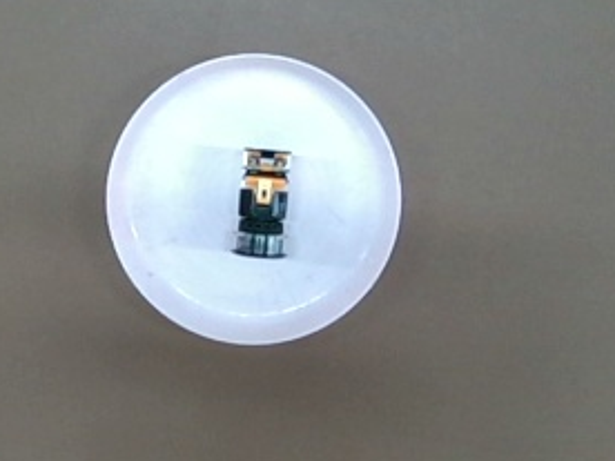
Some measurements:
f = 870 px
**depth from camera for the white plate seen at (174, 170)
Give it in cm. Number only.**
55.1

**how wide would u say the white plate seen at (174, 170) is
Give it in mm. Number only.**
184

